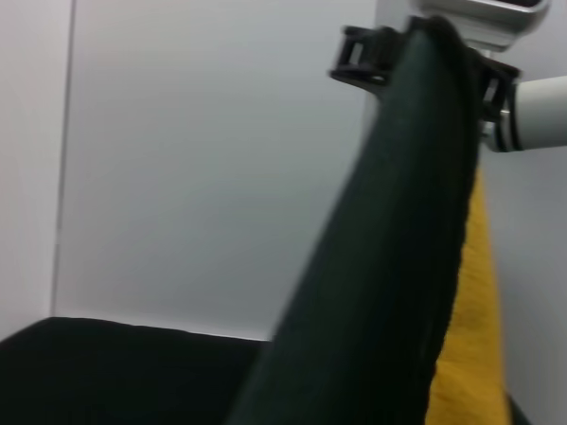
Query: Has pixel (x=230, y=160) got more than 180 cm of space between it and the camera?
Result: no
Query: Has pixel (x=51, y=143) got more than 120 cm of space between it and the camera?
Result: no
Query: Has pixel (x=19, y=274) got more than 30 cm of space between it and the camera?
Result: yes
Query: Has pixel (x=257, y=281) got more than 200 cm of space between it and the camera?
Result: no
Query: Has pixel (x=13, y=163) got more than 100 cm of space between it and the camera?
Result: no
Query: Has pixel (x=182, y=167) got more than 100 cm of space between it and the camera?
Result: no
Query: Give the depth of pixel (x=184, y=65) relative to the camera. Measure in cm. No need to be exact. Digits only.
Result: 75
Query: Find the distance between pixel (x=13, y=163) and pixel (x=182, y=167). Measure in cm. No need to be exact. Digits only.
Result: 20
